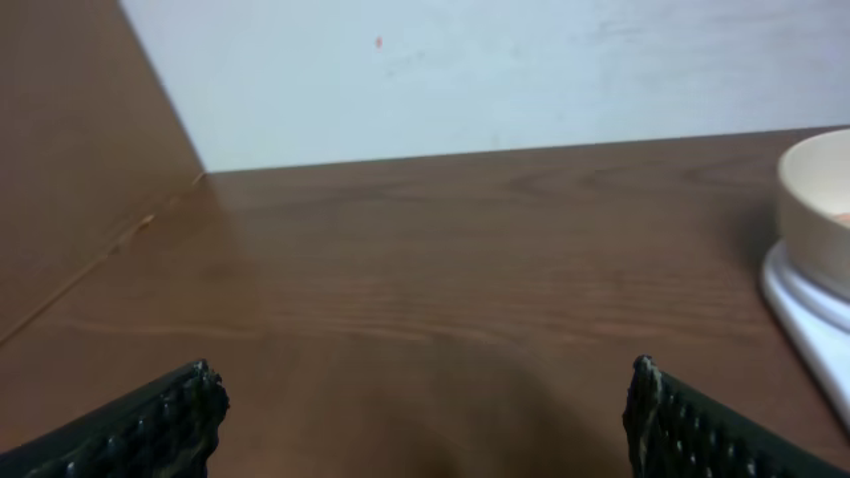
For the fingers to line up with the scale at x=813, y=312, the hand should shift 0.262 m right.
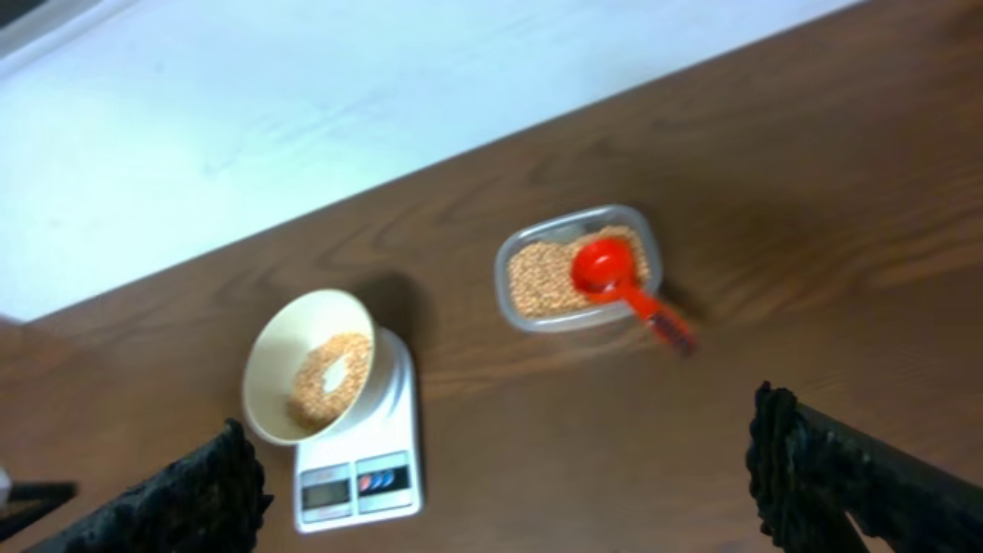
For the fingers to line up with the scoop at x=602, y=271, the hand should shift 0.114 m right.
